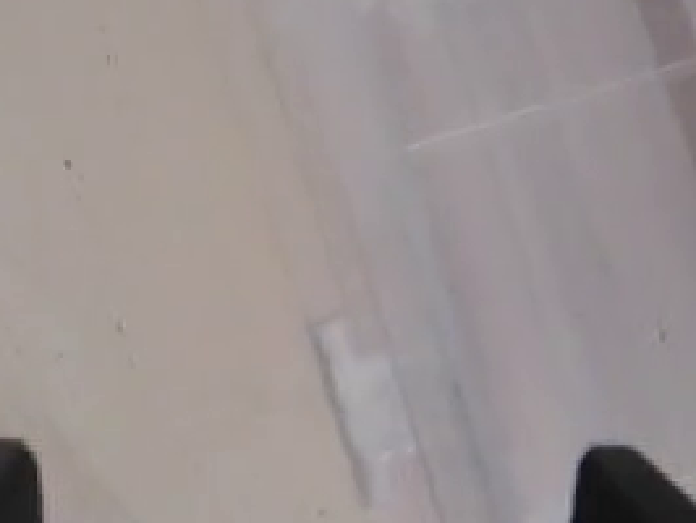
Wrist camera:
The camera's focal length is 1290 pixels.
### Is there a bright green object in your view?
No, there isn't.

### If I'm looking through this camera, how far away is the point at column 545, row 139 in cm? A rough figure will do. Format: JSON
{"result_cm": 38}

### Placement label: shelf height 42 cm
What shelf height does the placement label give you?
42 cm

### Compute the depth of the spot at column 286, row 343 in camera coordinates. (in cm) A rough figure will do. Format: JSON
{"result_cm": 37}

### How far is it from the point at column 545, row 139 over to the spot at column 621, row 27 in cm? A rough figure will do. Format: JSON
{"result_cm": 4}

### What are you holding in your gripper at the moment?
I don't appear to be holding anything, as the space between my two dark fingertips shows only the pale surface.

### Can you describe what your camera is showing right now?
I see a blurry, pale scene with a beige area on the left and a greyish-lilac area on the right, meeting along a slanted band. There is a whitish elongated patch near the lower middle, a thin light line at the upper right and a few small dark specks. Two dark gripper tips show at the bottom corners.

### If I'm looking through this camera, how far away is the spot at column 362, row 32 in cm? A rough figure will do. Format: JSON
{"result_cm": 38}

